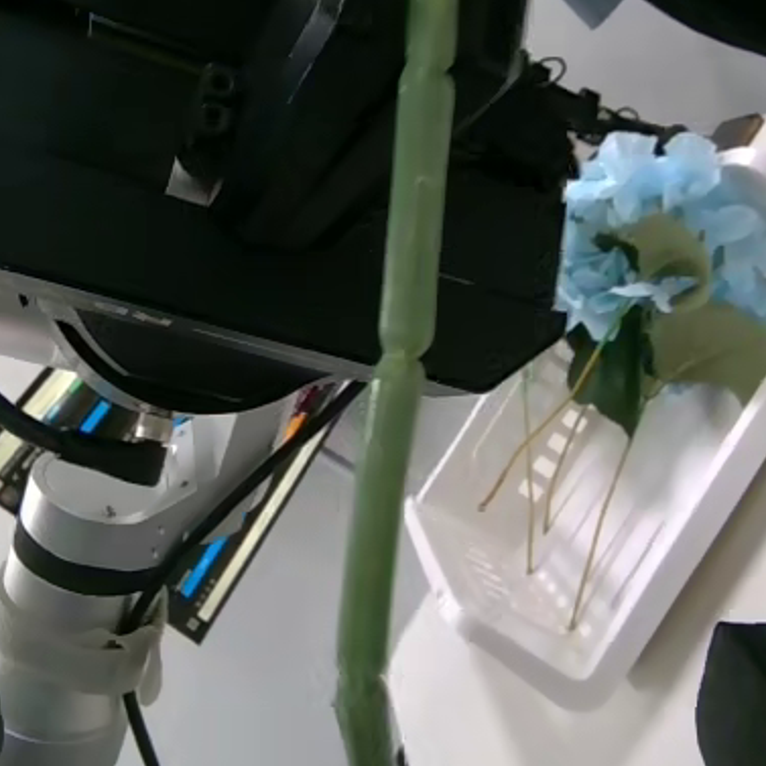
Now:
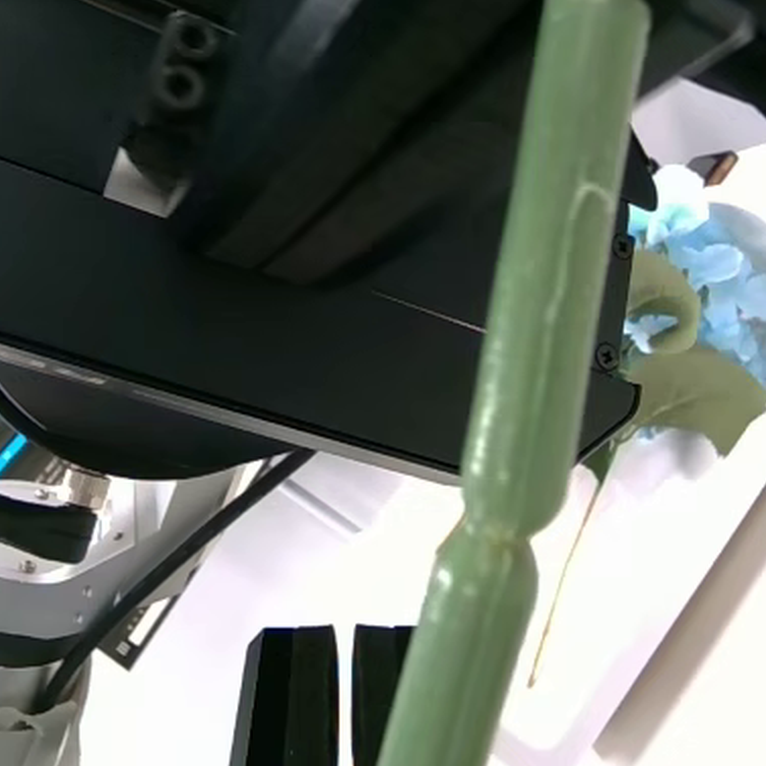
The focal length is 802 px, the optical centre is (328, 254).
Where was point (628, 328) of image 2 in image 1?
[650, 289]
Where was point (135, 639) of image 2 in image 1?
[203, 615]
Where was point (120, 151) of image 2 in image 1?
[175, 161]
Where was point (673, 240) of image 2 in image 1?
[688, 204]
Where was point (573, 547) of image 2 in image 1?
[610, 501]
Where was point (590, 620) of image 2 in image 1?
[625, 566]
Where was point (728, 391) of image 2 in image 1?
[746, 344]
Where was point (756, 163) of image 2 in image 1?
out of view
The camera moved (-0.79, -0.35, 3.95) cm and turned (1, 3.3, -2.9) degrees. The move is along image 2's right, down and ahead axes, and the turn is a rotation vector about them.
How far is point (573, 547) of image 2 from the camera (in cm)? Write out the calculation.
Same point in image 1: (610, 501)
Lens distortion: small
Without the rotation = (610, 501) rotated by (-1, -3.3, 2.9) degrees = (548, 524)
Shift in x = 548 - 573 = -25 px
Pixels from centre = 548 - 328 = 220 px
Depth = (focal length · move right - pixels from centre · move ahead) / shift = (802 · (-0.79) - 220 · 3.95) / (-25) = (-633.58 - 869) / (-25) = -1502.58 / (-25) = 60.1 cm
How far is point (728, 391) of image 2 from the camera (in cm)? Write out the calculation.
Same point in image 1: (746, 344)
Lens distortion: small
Without the rotation = (746, 344) rotated by (-1, -3.3, 2.9) degrees = (685, 375)
Shift in x = 685 - 728 = -43 px
Pixels from centre = 685 - 328 = 357 px
Depth = (focal length · move right - pixels from centre · move ahead) / shift = (802 · (-0.79) - 357 · 3.95) / (-43) = (-633.58 - 1410.15) / (-43) = -2043.73 / (-43) = 47.5 cm
